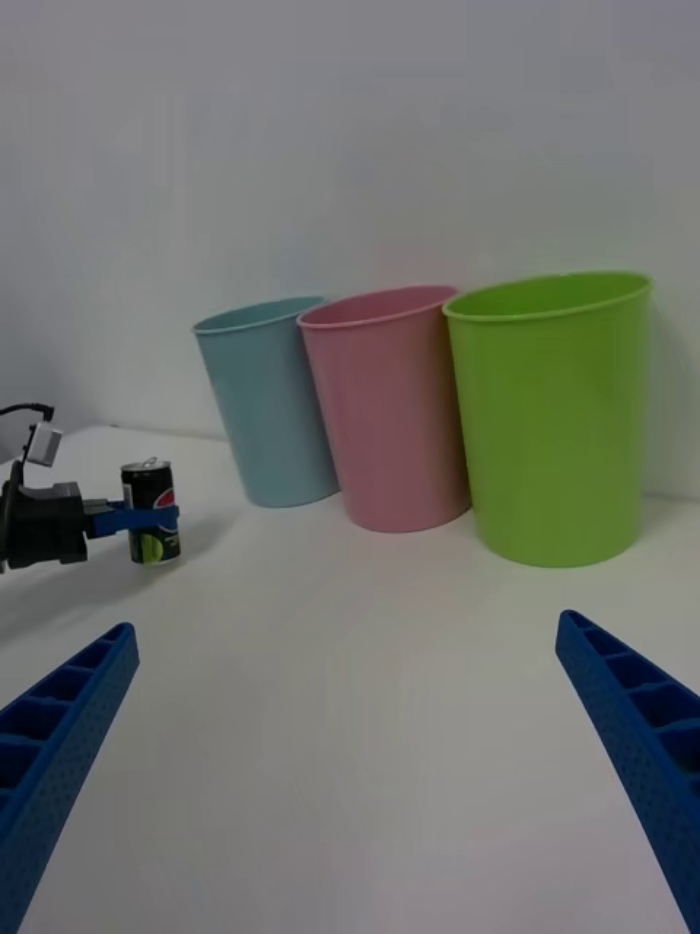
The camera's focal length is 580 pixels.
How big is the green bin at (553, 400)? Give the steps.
Real span ≈ 24.8 cm
Edges: (548, 276), (548, 565)
Apparent span = 565 - 276 = 289 px
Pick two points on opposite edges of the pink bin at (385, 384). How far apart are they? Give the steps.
Real span ≈ 25.4 cm
Edges: (375, 292), (416, 531)
Apparent span = √((416 - 375)² + (531 - 292)²) = 242 px
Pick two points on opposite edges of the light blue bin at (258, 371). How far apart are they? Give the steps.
Real span ≈ 24.9 cm
Edges: (256, 304), (293, 505)
Apparent span = √((293 - 256)² + (505 - 304)²) = 204 px
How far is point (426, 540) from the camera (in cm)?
55.1
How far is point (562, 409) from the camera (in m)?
0.403
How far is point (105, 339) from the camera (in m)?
0.969
